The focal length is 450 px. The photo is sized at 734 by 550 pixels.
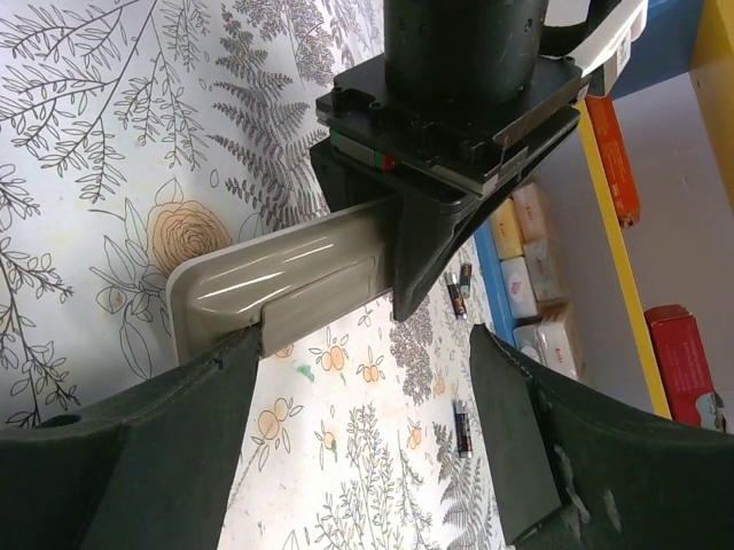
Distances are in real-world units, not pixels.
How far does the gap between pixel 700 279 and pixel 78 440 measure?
2.380 ft

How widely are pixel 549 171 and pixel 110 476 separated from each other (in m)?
0.677

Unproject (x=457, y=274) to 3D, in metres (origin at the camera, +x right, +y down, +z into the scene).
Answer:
(0.086, -0.005, 0.433)

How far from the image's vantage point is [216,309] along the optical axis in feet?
0.445

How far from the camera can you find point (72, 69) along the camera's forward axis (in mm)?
153

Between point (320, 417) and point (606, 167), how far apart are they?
0.447 m

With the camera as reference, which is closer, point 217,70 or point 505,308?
point 217,70

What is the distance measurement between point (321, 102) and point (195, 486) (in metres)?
0.140

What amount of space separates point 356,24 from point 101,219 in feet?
0.987

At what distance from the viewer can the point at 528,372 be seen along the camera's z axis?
10.1cm

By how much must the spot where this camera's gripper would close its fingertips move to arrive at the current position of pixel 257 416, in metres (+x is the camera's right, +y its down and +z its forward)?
(-0.044, 0.037, 0.037)

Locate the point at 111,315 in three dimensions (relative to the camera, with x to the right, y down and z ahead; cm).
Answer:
(-8.3, 1.2, 14.5)

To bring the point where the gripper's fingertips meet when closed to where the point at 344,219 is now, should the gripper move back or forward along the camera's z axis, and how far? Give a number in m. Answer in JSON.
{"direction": "forward", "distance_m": 0.022}

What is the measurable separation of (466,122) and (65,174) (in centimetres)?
13.1

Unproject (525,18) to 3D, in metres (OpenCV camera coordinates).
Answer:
(0.050, -0.082, 0.140)

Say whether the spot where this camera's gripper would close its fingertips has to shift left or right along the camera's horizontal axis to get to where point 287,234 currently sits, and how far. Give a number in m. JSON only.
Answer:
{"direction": "left", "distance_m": 0.026}

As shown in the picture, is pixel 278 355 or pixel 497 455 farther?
pixel 278 355

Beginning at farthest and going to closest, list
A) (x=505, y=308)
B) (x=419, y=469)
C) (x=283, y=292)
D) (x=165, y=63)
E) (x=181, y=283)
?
(x=505, y=308), (x=419, y=469), (x=165, y=63), (x=283, y=292), (x=181, y=283)

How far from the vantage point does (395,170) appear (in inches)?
6.43

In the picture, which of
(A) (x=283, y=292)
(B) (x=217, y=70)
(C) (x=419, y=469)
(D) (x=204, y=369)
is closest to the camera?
(D) (x=204, y=369)

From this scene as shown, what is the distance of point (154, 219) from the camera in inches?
6.56

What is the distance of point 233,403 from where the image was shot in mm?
121

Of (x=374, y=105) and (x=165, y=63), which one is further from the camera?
(x=165, y=63)

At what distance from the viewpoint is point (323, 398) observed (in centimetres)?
22.5

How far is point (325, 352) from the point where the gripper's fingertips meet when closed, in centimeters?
9.0

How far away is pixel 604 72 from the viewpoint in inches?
8.19

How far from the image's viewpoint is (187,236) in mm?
177
